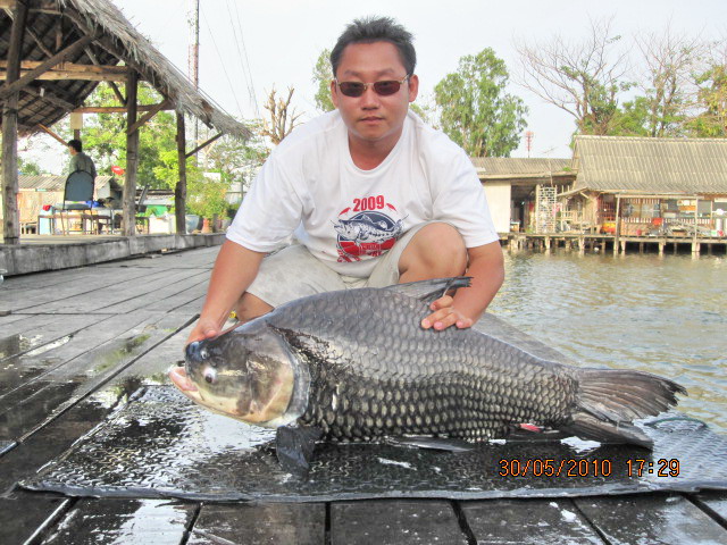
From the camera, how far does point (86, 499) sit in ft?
5.15

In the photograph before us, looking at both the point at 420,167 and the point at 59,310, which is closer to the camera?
the point at 420,167

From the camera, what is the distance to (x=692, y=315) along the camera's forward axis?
10.6m

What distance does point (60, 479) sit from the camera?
163cm

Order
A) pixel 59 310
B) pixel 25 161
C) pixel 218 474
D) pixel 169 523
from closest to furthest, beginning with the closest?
pixel 169 523, pixel 218 474, pixel 59 310, pixel 25 161

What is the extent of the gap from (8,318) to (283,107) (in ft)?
105

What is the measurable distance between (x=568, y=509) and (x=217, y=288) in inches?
57.8

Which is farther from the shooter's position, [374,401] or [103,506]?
[374,401]

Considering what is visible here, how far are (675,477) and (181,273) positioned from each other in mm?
6807

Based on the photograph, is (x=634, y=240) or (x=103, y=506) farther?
(x=634, y=240)

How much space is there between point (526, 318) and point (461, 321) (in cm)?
781

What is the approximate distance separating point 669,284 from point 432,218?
14.9 m

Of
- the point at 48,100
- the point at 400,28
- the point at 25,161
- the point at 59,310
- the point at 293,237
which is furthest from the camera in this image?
the point at 25,161

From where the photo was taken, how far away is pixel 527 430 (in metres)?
2.08

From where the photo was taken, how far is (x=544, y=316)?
9.85 m

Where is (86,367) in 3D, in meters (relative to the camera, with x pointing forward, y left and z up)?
(2.82, 1.26, -0.43)

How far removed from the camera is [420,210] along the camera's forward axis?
275 cm

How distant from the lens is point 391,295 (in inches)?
79.2

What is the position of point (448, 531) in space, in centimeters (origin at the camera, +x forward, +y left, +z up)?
(143, -20, -60)

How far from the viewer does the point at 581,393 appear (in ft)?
6.73

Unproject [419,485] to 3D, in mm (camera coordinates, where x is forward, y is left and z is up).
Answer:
(1663, -151, -571)

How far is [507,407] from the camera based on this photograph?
79.6 inches

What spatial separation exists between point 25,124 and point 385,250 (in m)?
12.9
